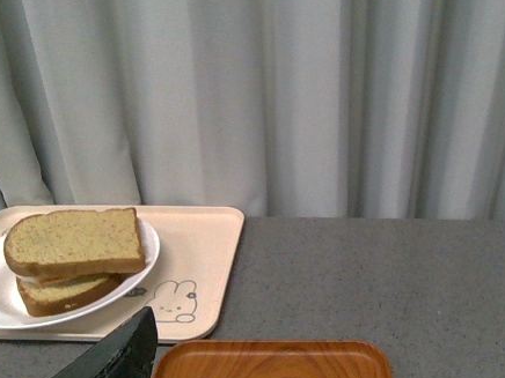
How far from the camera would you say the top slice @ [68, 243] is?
49.9 cm
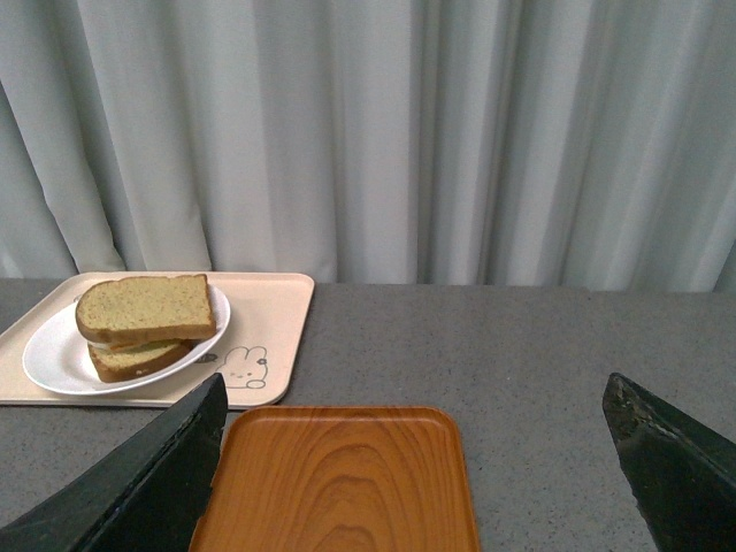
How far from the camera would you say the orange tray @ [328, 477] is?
40.0 cm
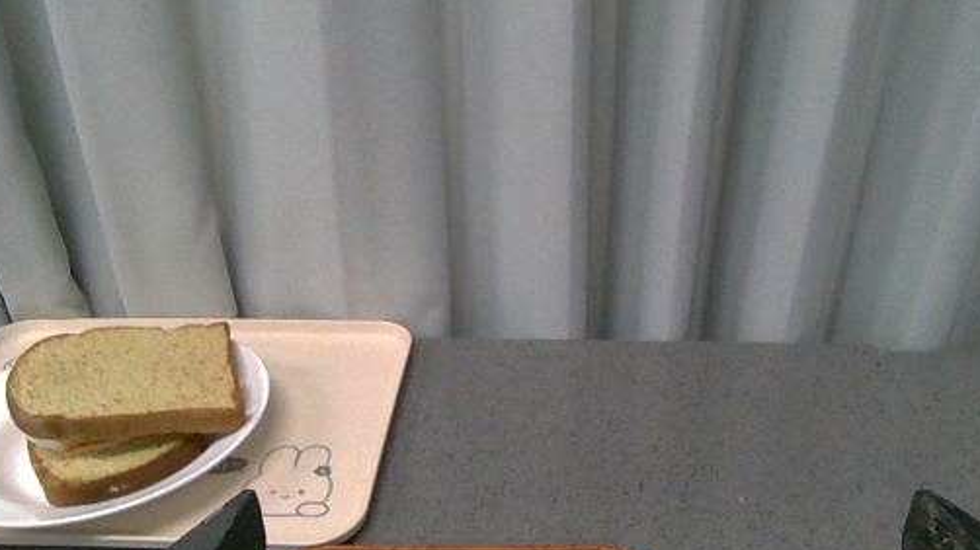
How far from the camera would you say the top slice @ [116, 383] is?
49.9 cm
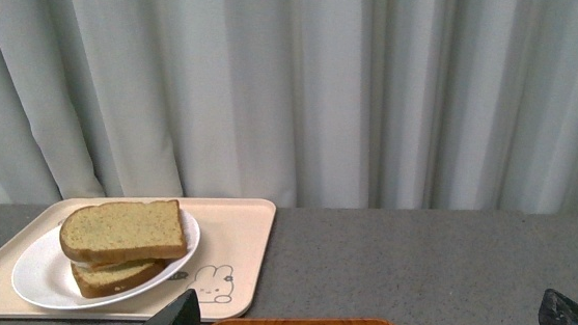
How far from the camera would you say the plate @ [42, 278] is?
53.2 cm
